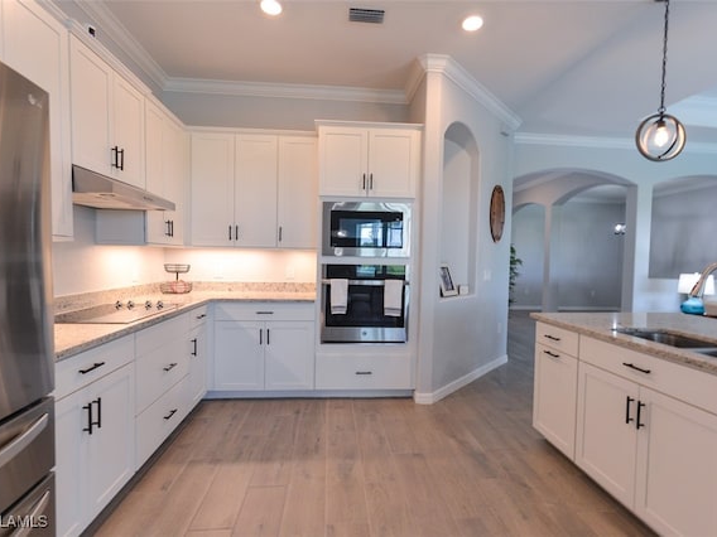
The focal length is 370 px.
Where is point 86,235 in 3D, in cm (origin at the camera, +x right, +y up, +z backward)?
(-188, 23, -257)

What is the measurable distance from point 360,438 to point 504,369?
237 cm

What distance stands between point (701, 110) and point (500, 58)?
3097 millimetres

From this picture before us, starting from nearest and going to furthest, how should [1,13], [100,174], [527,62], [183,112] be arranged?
1. [1,13]
2. [100,174]
3. [527,62]
4. [183,112]

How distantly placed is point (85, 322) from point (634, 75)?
187 inches

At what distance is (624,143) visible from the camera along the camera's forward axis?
500cm

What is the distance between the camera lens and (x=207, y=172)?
3.48m

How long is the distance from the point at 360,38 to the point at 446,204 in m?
1.82

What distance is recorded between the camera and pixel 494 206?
409 centimetres

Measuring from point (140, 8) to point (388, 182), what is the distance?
2.18m

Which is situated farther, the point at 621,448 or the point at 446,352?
the point at 446,352

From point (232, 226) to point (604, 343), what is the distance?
10.1 ft

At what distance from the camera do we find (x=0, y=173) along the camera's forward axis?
1050 millimetres

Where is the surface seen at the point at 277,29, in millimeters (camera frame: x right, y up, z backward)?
(-614, 1807, -2779)

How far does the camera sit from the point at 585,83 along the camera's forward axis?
139 inches

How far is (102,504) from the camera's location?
5.74 ft

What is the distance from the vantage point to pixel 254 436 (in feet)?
8.73

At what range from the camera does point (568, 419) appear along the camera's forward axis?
2.24 metres

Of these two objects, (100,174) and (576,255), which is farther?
(576,255)

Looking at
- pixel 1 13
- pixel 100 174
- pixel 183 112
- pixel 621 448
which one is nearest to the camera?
pixel 1 13

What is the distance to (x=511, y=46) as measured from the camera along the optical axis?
9.46 ft

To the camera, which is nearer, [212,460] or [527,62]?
[212,460]

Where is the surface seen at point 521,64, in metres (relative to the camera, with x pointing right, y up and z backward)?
(1.43, 1.78, -3.17)
